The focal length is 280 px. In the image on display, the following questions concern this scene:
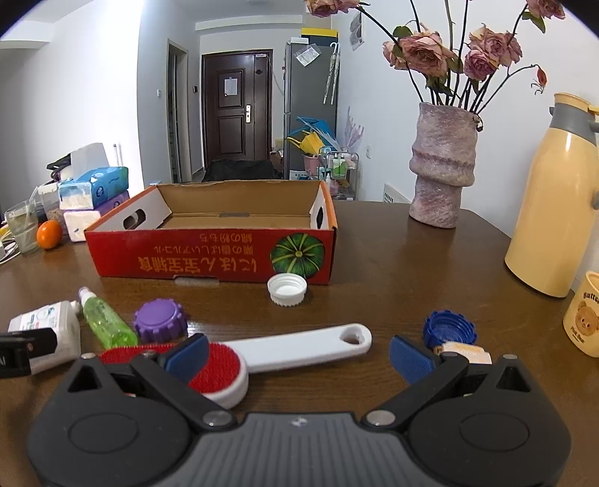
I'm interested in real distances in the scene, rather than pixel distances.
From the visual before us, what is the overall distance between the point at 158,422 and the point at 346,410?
0.166m

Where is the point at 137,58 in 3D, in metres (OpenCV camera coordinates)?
(-1.543, -2.007, 1.705)

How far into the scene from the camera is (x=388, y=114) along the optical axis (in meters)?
1.325

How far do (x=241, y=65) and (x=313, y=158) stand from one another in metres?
2.719

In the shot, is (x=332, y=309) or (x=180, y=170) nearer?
(x=332, y=309)

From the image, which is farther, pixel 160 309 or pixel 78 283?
pixel 78 283

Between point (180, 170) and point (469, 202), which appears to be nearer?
point (469, 202)

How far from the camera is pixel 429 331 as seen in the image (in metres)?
0.229

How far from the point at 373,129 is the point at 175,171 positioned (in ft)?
9.138

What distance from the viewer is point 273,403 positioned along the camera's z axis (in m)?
0.189

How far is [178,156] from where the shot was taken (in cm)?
335.5

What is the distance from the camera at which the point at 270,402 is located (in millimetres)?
190

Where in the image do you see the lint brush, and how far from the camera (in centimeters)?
(262, 356), 20.2 centimeters

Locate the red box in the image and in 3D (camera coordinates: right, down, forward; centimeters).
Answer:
(210, 259), at (-10.2, -1.3, 30.3)

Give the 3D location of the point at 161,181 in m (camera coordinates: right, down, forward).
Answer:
(-1.628, -1.038, 2.858)

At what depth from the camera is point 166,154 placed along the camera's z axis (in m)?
2.930

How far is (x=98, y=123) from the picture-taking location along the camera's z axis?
1.949 metres

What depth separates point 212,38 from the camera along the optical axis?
3.144 m

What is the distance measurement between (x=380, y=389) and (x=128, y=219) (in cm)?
42.2
